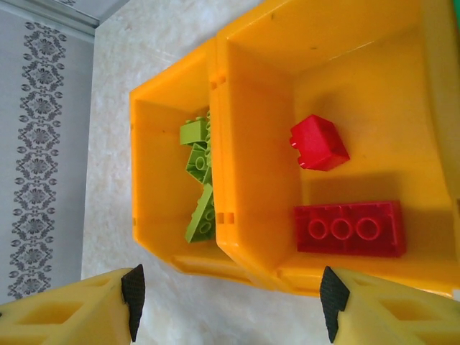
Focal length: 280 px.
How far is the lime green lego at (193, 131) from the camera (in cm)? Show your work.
True size ≈ 2.3 cm
Edges: (193, 120), (193, 144)
Size in pixels = 144 - 120 = 24 px
Distance = focal length * true size / size in pixels = 280 * 2.3 / 24 = 26.8 cm
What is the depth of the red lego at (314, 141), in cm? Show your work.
True size ≈ 3.9 cm
Edges: (304, 120), (329, 169)
Size in pixels = sqrt((329 - 304)^2 + (169 - 120)^2) = 55 px
Distance = focal length * true size / size in pixels = 280 * 3.9 / 55 = 19.9 cm
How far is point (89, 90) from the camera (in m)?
0.616
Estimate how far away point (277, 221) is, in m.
0.193
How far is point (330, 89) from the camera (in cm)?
21.0
